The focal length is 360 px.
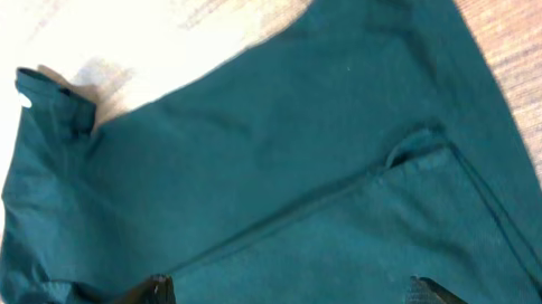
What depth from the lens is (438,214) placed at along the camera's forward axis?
0.227 m

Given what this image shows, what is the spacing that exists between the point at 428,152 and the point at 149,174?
0.260 m

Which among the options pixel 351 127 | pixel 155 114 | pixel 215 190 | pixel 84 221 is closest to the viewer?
pixel 351 127

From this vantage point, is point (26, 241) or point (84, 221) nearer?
point (84, 221)

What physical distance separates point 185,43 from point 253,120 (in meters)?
0.102

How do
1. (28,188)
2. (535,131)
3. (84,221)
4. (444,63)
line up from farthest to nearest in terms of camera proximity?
1. (28,188)
2. (84,221)
3. (444,63)
4. (535,131)

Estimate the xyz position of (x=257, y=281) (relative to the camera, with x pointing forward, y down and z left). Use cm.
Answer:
(30.2, 10.8, 1.1)

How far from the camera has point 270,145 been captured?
0.290 m

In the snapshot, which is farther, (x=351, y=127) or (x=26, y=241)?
(x=26, y=241)

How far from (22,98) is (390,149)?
1.467 feet

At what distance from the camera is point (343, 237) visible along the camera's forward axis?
0.261 metres

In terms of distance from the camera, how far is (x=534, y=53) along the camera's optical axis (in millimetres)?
197

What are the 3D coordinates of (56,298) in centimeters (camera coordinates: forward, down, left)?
(44.3, 17.7, 25.7)

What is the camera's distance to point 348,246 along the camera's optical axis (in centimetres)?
25.9

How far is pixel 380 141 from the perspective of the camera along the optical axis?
0.802 feet

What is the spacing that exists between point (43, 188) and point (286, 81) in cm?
35.9

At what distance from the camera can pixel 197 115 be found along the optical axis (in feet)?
1.076

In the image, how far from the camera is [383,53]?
0.241m

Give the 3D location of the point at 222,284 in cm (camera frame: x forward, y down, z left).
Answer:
(32.1, 11.8, 4.3)

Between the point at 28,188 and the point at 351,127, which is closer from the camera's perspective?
the point at 351,127

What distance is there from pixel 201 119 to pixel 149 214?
11.6 cm

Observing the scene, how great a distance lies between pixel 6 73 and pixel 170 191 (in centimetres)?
32.8

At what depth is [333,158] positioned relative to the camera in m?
0.263
